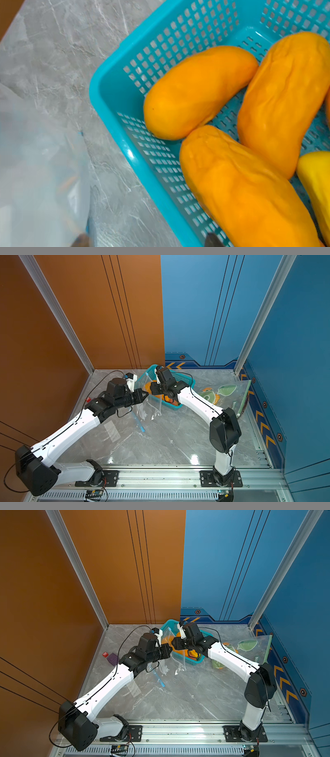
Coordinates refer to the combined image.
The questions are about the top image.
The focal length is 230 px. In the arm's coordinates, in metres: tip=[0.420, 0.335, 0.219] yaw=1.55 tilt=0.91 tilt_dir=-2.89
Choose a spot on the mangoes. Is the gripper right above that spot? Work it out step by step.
Mangoes: pixel (249, 209)
Where the gripper would land: (189, 234)
Error right in the picture ~ 0.046 m
Error up in the picture ~ 0.017 m
Picture right, in the arm's axes = (cos(yaw), sin(yaw)) = (cos(1.55), sin(1.55)) = (0.021, 1.000)
Picture up, in the arm's axes = (-sin(yaw), cos(yaw)) = (-1.000, 0.021)
Move = error right * picture right + error up * picture up = 0.046 * (0.021, 1.000) + 0.017 * (-1.000, 0.021) = (-0.016, 0.046) m
Goal = tip + move = (0.420, 0.335) + (-0.016, 0.046) = (0.404, 0.381) m
Distance to move = sqrt((-0.016)**2 + 0.046**2) = 0.049 m
Lined up (within 0.02 m)? 0.049 >= 0.02, so no
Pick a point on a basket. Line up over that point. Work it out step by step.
Basket: pixel (182, 20)
Where the gripper would land: (189, 234)
Error right in the picture ~ 0.003 m
Error up in the picture ~ 0.216 m
Picture right, in the arm's axes = (cos(yaw), sin(yaw)) = (cos(1.55), sin(1.55)) = (0.021, 1.000)
Picture up, in the arm's axes = (-sin(yaw), cos(yaw)) = (-1.000, 0.021)
Move = error right * picture right + error up * picture up = 0.003 * (0.021, 1.000) + 0.216 * (-1.000, 0.021) = (-0.216, 0.008) m
Goal = tip + move = (0.420, 0.335) + (-0.216, 0.008) = (0.204, 0.343) m
Distance to move = sqrt((-0.216)**2 + 0.008**2) = 0.216 m
Lined up before the move (within 0.02 m)? 0.216 >= 0.02, so no
